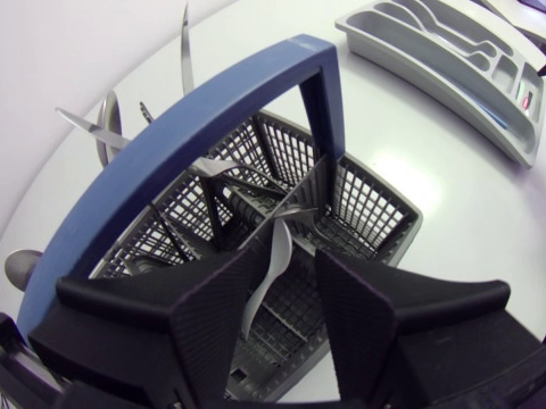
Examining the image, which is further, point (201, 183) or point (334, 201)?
point (334, 201)

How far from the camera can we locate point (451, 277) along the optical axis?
0.708 feet

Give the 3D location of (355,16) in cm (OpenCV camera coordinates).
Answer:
(13.2, -30.2, 31.9)

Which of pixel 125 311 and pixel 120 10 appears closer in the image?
pixel 125 311

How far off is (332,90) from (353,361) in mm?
101

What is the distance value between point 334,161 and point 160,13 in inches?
22.80

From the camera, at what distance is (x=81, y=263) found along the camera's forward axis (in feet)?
0.179

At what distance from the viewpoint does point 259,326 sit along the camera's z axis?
8.77 inches

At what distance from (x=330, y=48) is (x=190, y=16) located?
62.1 centimetres

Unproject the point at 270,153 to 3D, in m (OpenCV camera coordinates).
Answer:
(-0.003, -0.045, 0.225)

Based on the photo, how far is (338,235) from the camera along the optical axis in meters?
0.246

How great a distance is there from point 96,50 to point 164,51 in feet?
0.543

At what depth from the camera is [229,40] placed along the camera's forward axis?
0.435 metres

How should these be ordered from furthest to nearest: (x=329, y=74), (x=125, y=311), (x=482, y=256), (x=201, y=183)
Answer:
(x=482, y=256)
(x=201, y=183)
(x=329, y=74)
(x=125, y=311)

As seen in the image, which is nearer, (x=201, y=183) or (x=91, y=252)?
(x=91, y=252)

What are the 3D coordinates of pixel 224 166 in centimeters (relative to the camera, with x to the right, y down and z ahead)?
(-3.1, -2.4, 16.2)

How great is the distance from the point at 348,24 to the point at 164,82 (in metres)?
0.347

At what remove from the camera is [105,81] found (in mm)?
455

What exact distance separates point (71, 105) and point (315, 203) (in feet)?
1.924

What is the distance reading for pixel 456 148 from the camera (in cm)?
26.5

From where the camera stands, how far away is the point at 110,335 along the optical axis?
38mm

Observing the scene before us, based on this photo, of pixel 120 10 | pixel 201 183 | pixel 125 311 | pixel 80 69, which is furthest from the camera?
pixel 80 69

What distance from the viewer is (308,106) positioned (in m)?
0.115
